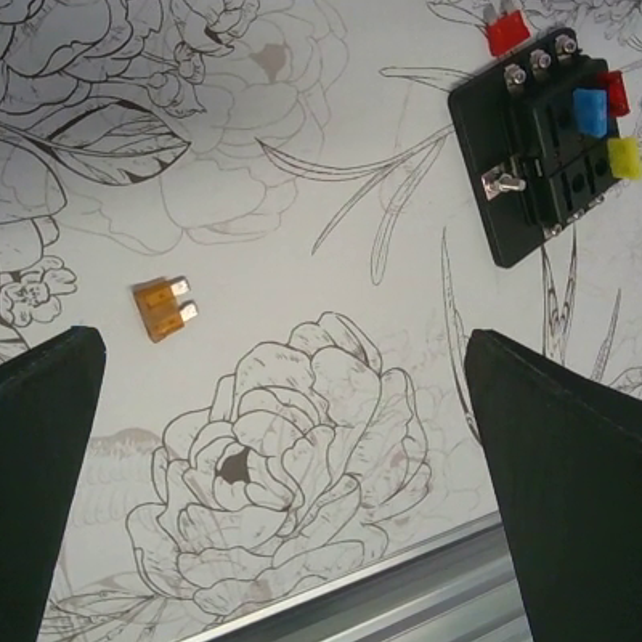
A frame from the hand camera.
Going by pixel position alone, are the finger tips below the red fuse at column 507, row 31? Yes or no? Yes.
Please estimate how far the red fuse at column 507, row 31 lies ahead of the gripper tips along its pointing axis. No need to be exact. The forward distance from the fingertips along the gripper's axis to the red fuse at column 507, row 31 is 6 inches.
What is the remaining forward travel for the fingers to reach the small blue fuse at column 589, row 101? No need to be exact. The forward offset of the small blue fuse at column 589, row 101 from the gripper's fingertips along the gripper's axis is 5 inches.
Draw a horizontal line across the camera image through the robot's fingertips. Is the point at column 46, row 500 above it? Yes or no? No.
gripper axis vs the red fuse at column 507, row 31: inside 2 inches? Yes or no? no
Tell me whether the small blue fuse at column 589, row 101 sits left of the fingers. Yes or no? no
